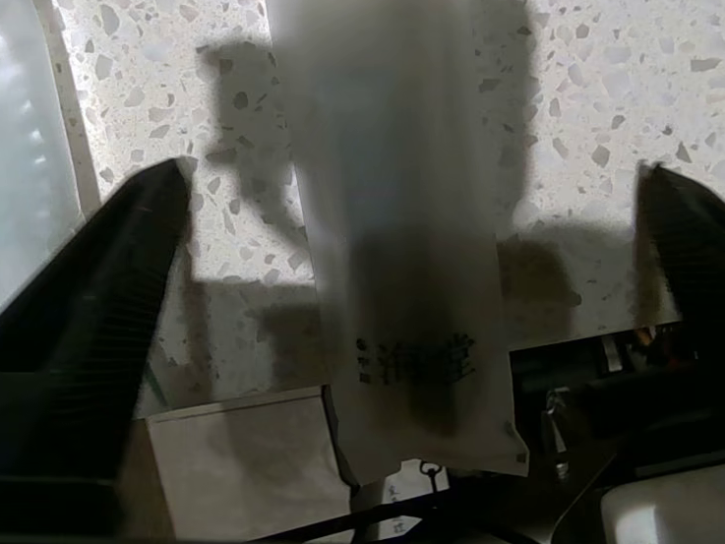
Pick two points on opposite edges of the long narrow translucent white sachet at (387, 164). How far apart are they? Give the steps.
Actual size ≈ 3.7 cm
Edges: (296, 179), (486, 148)
Size in pixels = √((486 - 296)² + (179 - 148)²) = 193 px
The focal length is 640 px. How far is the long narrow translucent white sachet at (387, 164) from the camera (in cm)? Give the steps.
Distance from the camera = focal length × actual size / size in pixels = 640 × 3.7 / 193 = 12.3 cm
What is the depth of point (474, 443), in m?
0.12
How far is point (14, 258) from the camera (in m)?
0.12
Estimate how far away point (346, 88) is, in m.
0.12
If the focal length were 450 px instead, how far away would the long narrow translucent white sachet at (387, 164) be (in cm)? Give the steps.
Distance from the camera = focal length × actual size / size in pixels = 450 × 3.7 / 193 = 8.6 cm
